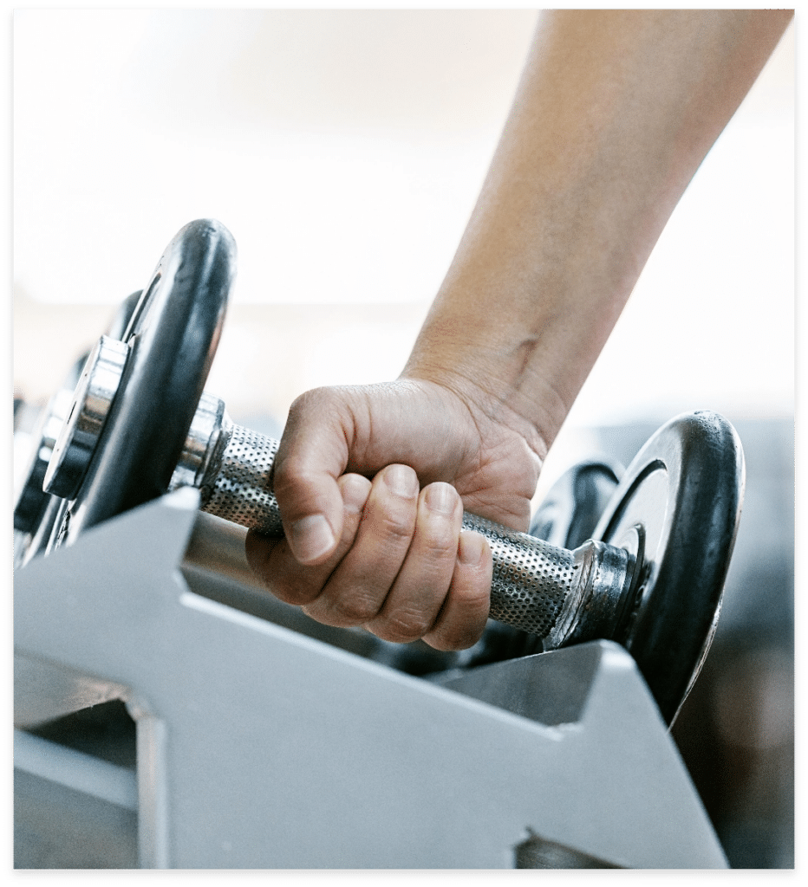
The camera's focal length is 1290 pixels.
The range from the camera to the perforated grip at pixel <515, 553> is 0.505 m.
The perforated grip at pixel <515, 553> and the chrome dumbbell shaft at pixel <249, 501> sit about 0.106 m from each other.
Relative to the camera, the chrome dumbbell shaft at pixel <249, 501> sits at a depth of 0.483 m.
The camera depth at the round weight plate at pixel <159, 376> is 0.407 m.
A straight line from the spot at <372, 421> to the round weight plate at pixel <159, 376> would be 0.162 m long.
